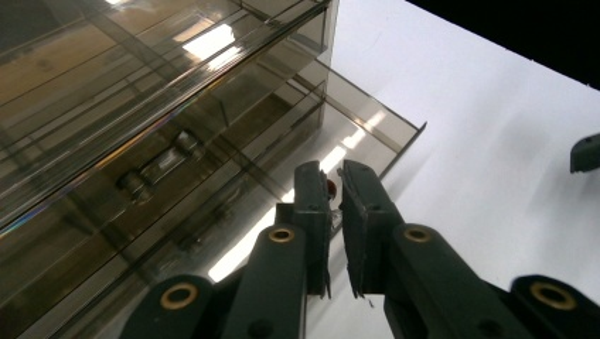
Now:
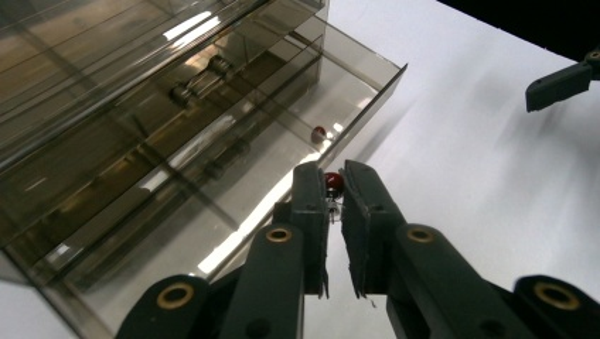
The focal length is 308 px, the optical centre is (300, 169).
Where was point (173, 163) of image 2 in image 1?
[132, 250]
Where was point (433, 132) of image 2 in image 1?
[454, 190]
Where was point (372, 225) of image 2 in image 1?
on the gripper
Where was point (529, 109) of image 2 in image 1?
[573, 170]
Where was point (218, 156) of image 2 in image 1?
[197, 225]
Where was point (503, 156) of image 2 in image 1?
[537, 223]
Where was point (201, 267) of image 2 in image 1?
out of view
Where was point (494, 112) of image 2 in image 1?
[526, 165]
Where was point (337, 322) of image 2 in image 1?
out of view
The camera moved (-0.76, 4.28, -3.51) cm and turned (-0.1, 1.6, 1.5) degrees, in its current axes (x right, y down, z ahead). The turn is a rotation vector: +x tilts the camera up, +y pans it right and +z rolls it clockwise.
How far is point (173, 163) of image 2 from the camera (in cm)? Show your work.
In image 1: (132, 250)
Lens distortion: small
Corrected for the turn = (132, 250) rotated by (0.1, -1.6, -1.5) degrees = (123, 255)
Disparity in y = 255 − 163 = 92 px
Pixels from centre = 255 − 169 = 86 px
Depth = (focal length × move down − pixels from centre × move ahead) ÷ disparity = (308 × 4.28 − 86 × (-3.51)) ÷ 92 = (1318.24 − (-301.86)) ÷ 92 = 1620.1 ÷ 92 = 17.6 cm
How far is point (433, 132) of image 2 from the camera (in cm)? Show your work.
In image 1: (454, 190)
Lens distortion: small
Corrected for the turn = (454, 190) rotated by (0.1, -1.6, -1.5) degrees = (444, 185)
Disparity in y = 185 − 132 = 53 px
Pixels from centre = 185 − 169 = 16 px
Depth = (focal length × move down − pixels from centre × move ahead) ÷ disparity = (308 × 4.28 − 16 × (-3.51)) ÷ 53 = (1318.24 − (-56.16)) ÷ 53 = 1374.4 ÷ 53 = 25.9 cm
